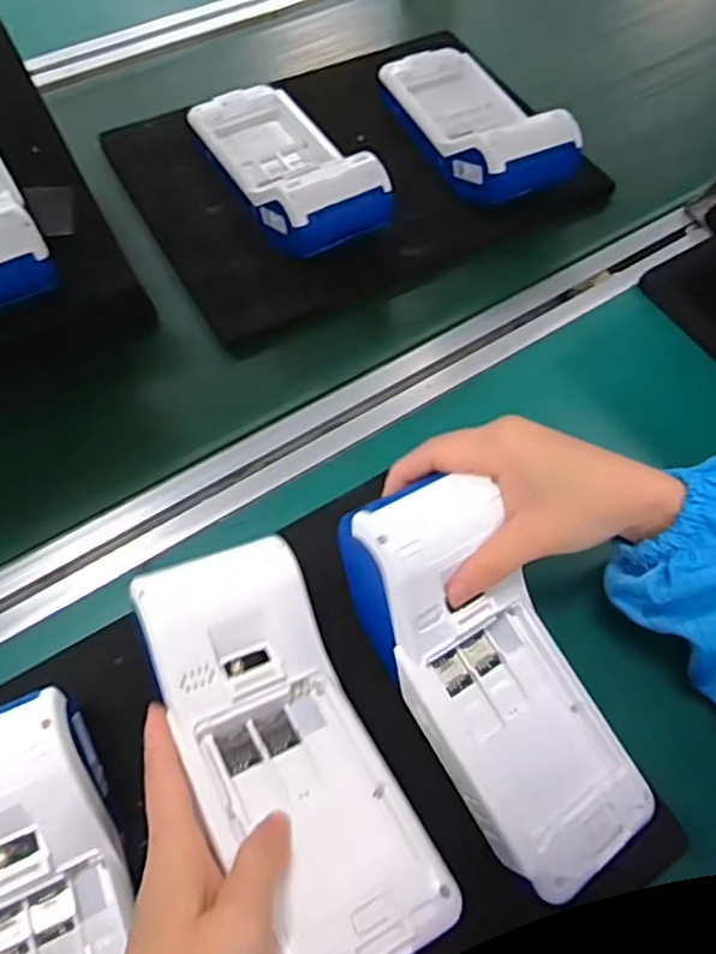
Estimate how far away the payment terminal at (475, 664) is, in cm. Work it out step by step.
Endpoints: (378, 499), (581, 891)
Physical span ≈ 20.8 cm
Span in the image = √((581 - 378)² + (891 - 499)²) = 441 px
Focal length ≈ 680 px
Distance = focal length · physical span / span in the image = 680 · 20.8 / 441 = 32.1 cm
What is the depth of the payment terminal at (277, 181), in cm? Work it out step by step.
Endpoints: (247, 88), (352, 240)
Physical span ≈ 13.9 cm
Span in the image = √((352 - 247)² + (240 - 88)²) = 185 px
Distance = focal length · physical span / span in the image = 680 · 13.9 / 185 = 51.1 cm
